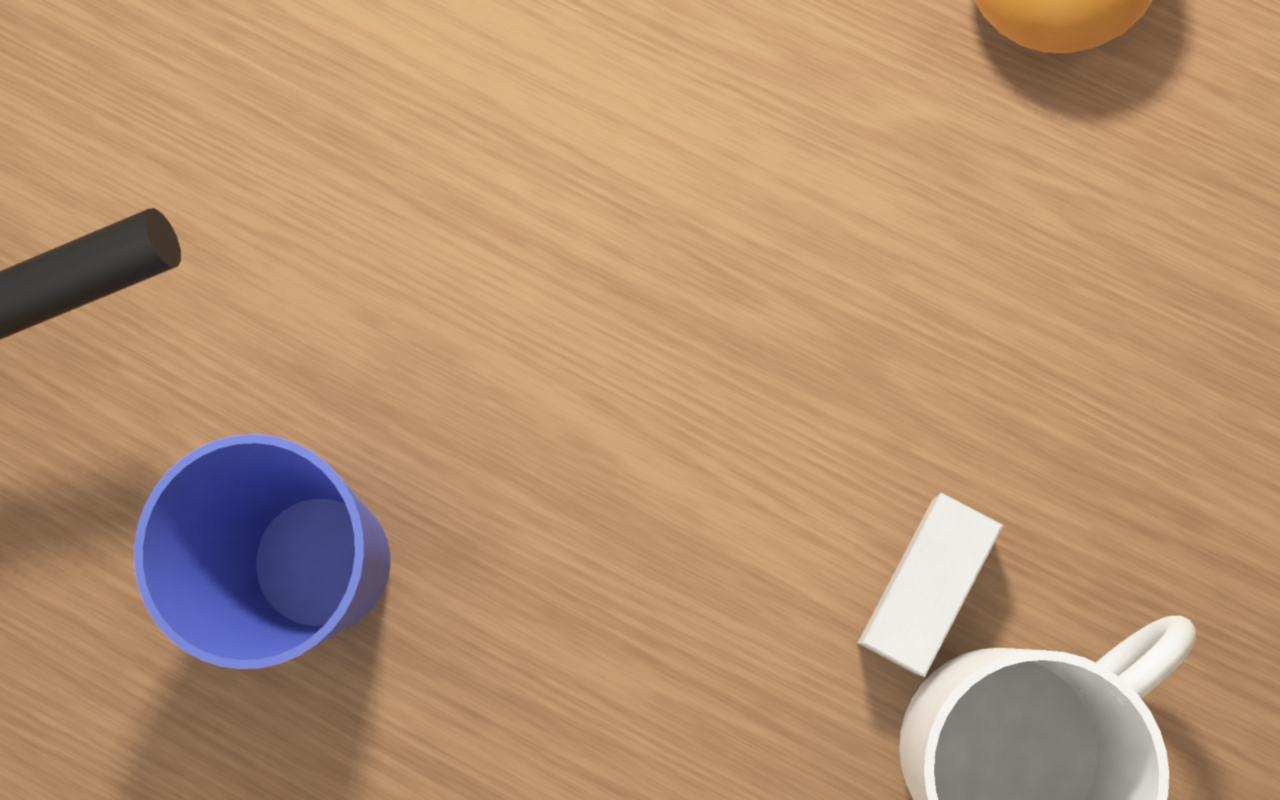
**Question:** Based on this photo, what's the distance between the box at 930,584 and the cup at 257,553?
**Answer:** 26.4 cm.

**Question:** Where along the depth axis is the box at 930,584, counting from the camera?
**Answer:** 64.7 cm.

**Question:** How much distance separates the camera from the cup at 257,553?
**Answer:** 70.2 cm.

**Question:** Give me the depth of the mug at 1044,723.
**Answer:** 67.1 cm.

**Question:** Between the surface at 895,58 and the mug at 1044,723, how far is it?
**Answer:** 26.8 cm.

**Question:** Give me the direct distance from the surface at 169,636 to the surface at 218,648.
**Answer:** 1.8 cm.

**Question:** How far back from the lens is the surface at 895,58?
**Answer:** 71.3 cm.

